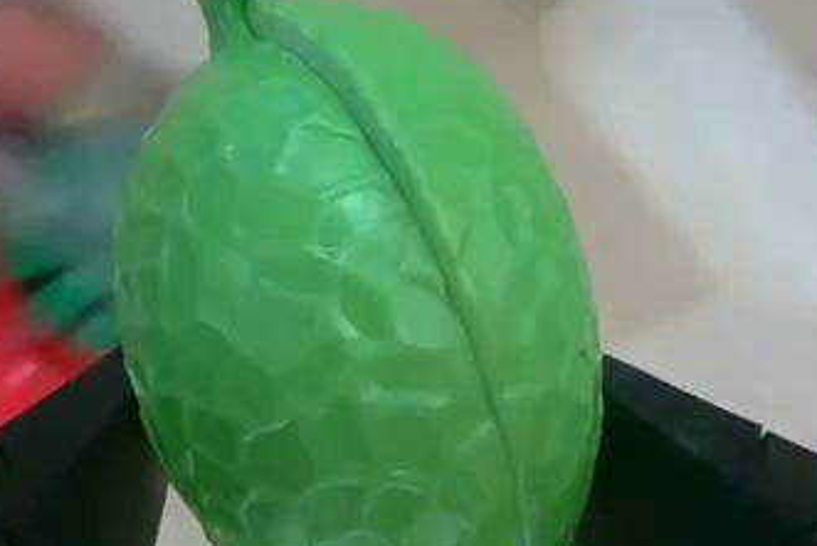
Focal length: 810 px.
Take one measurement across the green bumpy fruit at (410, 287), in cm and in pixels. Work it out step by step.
Actual size: about 4.8 cm
Endpoints: (116, 244), (595, 315)
Size in the image = sqrt((595 - 116)^2 + (315 - 244)^2) = 484 px
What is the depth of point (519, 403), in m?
0.070
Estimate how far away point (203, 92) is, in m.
0.077
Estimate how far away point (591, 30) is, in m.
0.209
